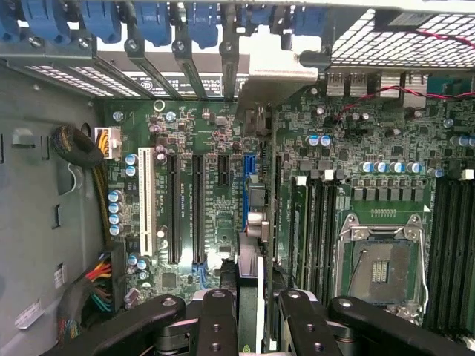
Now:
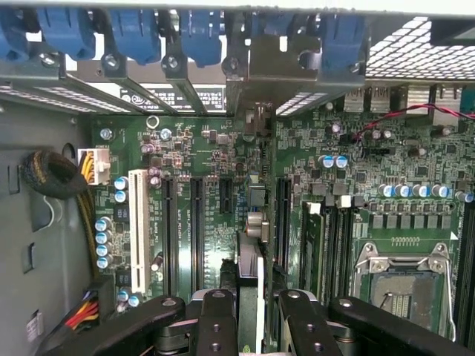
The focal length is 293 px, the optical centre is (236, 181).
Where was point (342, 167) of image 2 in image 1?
[326, 146]
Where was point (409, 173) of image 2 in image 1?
[386, 152]
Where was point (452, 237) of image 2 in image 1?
[425, 210]
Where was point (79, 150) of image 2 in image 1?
[96, 129]
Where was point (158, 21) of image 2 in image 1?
[170, 13]
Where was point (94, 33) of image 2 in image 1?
[120, 23]
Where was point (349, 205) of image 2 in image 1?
[331, 177]
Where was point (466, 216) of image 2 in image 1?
[437, 190]
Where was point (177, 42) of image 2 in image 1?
[184, 30]
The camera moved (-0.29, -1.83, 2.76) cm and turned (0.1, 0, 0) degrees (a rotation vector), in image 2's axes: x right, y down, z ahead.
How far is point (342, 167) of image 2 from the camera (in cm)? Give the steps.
Match in image 1: (326, 146)
Lens distortion: small
Without the rotation = (326, 146) rotated by (-0.1, 0, 0) degrees = (326, 147)
Parallax in y = 147 − 167 = -20 px
Pixels from centre = 147 − 181 = -34 px
Depth = (focal length × move down − pixels from centre × move ahead) / parallax = (293 × (-1.83) − (-34) × 2.76) / (-20) = (-536.19 − (-93.84)) / (-20) = -442.35 / (-20) = 22.1 cm
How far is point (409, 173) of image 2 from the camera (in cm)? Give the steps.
Match in image 1: (386, 152)
Lens distortion: small
Without the rotation = (386, 152) rotated by (-0.1, 0, 0) degrees = (386, 153)
Parallax in x = 386 − 409 = -23 px
Pixels from centre = 386 − 236 = 150 px
Depth = (focal length × move right − pixels from centre × move ahead) / parallax = (293 × (-0.29) − 150 × 2.76) / (-23) = (-84.97 − 414) / (-23) = -498.97 / (-23) = 21.7 cm
